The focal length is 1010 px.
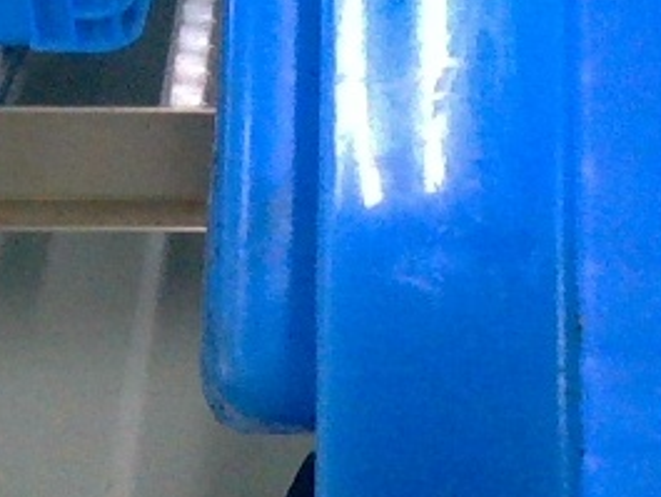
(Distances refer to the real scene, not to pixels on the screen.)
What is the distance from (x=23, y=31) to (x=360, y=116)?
25.69 inches

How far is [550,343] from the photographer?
0.216ft

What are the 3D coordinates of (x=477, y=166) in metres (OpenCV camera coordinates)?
(0.010, -0.005, 0.067)

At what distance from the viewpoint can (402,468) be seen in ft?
0.217

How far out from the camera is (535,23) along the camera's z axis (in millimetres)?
70

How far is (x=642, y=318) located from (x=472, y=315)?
0.159m

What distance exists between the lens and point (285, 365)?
7.7 cm

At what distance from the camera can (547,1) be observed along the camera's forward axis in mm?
70

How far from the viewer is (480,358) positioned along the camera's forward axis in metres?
0.066

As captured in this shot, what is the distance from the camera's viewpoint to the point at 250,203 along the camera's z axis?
0.077 meters

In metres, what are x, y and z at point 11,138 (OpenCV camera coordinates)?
(-0.190, -0.065, 0.597)

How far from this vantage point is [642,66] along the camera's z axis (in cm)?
22.9

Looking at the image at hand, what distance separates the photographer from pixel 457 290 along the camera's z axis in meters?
0.066

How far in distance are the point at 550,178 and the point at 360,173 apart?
12 mm

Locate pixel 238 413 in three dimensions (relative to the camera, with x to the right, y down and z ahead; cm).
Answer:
(-0.7, 1.3, 7.9)
